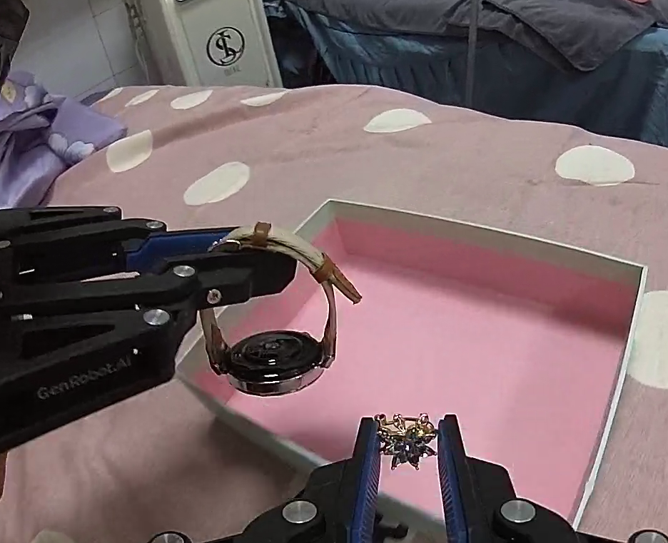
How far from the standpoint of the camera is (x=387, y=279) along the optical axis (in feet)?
0.931

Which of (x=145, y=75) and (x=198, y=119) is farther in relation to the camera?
(x=145, y=75)

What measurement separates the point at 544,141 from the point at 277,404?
31.7 cm

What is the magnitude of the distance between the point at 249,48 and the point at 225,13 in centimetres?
16.3

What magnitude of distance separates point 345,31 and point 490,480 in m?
1.479

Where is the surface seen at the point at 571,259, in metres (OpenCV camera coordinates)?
(0.119, -0.008, 0.198)

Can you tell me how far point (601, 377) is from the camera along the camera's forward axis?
18.6 centimetres

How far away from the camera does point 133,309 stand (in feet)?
0.360

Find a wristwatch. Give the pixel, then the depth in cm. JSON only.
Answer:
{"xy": [273, 364], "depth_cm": 15.1}

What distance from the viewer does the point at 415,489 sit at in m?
0.179

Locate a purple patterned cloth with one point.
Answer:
[48,135]

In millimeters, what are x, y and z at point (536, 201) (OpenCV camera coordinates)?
(146, -54, 294)

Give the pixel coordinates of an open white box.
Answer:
(609,397)

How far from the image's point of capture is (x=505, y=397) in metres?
0.199

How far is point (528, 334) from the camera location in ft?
0.725

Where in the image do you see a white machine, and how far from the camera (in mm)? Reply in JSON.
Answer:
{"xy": [205, 14], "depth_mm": 1195}

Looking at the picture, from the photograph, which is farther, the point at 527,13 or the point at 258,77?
the point at 258,77

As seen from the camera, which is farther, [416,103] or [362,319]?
[416,103]

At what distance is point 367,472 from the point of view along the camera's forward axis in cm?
8.8

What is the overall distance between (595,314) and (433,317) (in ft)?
0.309

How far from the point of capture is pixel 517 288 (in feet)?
0.775
